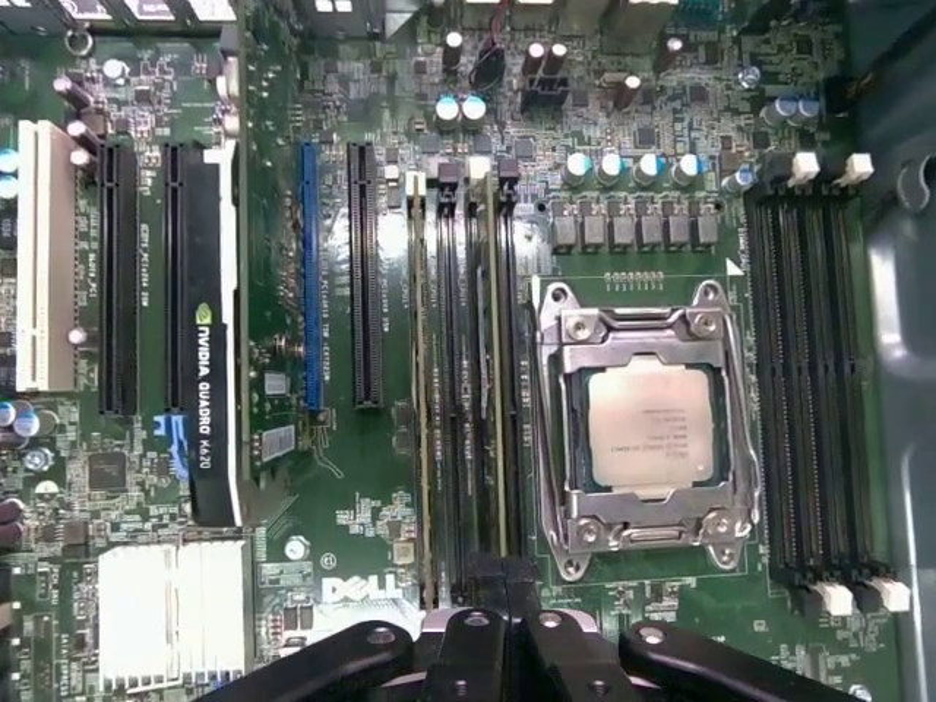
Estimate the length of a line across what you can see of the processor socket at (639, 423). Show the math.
Physical size ≈ 7.7 cm
Edges: (534, 430), (747, 416)
Apparent size = √((747 - 534)² + (430 - 416)²) = 213 px
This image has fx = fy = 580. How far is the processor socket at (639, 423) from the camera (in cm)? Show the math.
Distance = focal length × physical size / apparent size = 580 × 7.7 / 213 = 21.0 cm
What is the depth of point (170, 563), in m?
0.180
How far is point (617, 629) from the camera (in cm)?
19.8
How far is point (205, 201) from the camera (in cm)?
12.9
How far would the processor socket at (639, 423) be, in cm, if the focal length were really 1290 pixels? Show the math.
Distance = focal length × physical size / apparent size = 1290 × 7.7 / 213 = 46.6 cm
